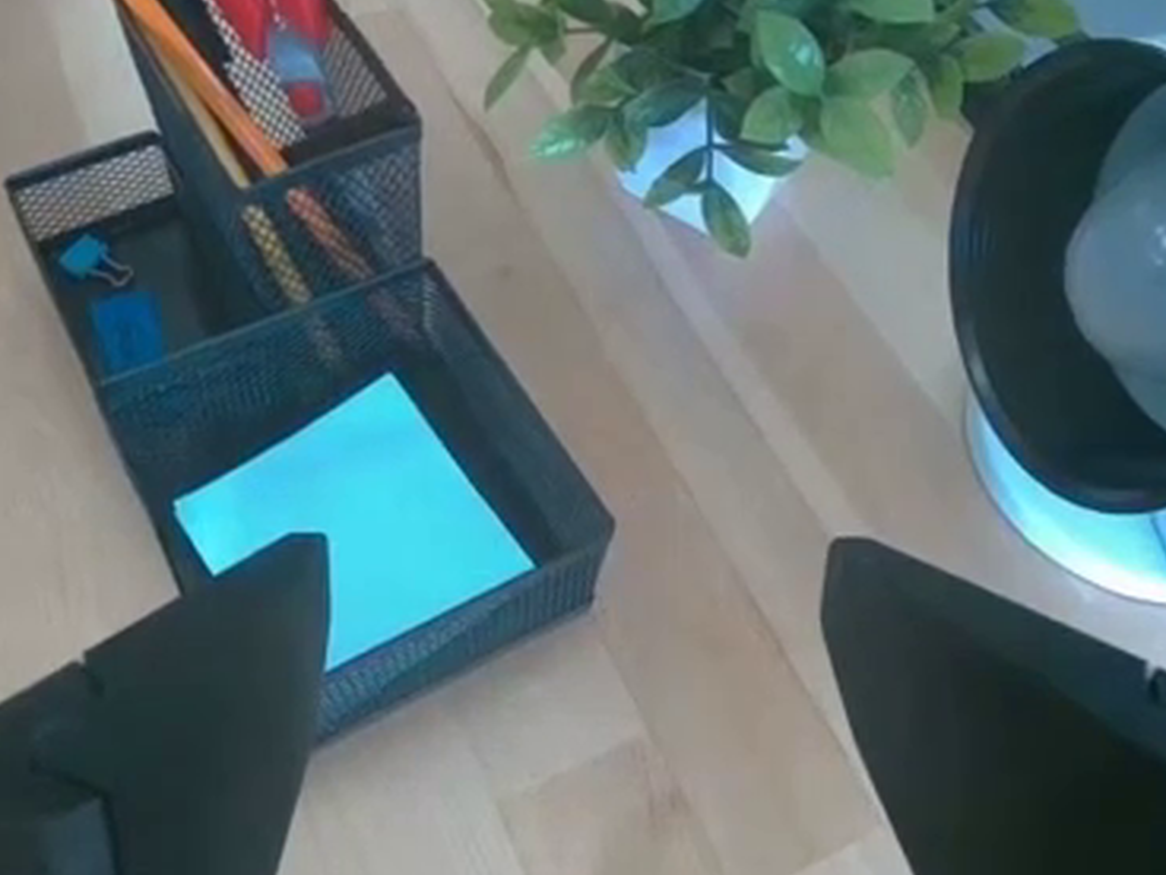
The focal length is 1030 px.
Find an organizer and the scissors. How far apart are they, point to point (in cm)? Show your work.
Organizer: at (277, 362), depth ≈ 31.4 cm
Scissors: at (283, 33), depth ≈ 26.5 cm
Offset in the image plane ≈ 8.3 cm
Depth offset = 31.4 − 26.5 = 4.9 cm
Total distance = √(offset in the image plane² + depth offset²) = √(8.3² + 4.9²) = 9.6 cm
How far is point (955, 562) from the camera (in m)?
0.315
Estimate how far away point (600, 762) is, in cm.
27.8
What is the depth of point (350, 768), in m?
0.275
